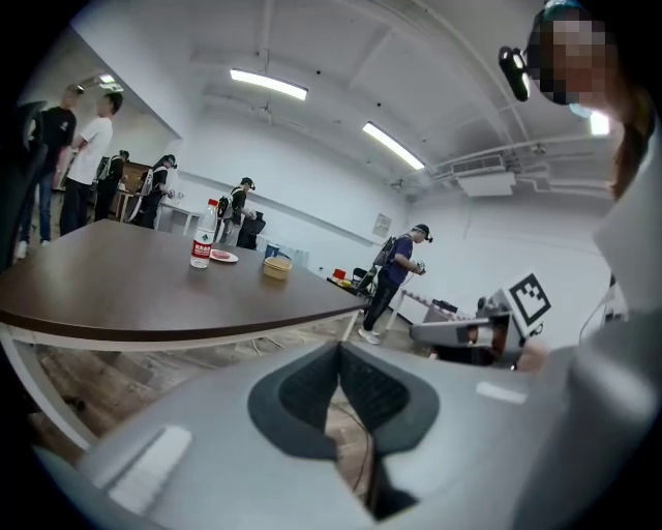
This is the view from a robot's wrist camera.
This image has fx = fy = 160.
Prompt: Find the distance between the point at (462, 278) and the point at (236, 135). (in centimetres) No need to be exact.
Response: 562 centimetres

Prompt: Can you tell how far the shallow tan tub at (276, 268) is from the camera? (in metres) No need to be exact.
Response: 0.67 metres

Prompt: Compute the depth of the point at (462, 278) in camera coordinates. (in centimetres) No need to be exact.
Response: 247 centimetres

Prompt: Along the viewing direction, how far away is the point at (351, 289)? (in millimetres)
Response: 2498 millimetres

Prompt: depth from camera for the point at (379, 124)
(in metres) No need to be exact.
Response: 2.34 metres

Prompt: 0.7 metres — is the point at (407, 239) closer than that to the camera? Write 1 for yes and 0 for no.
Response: 0

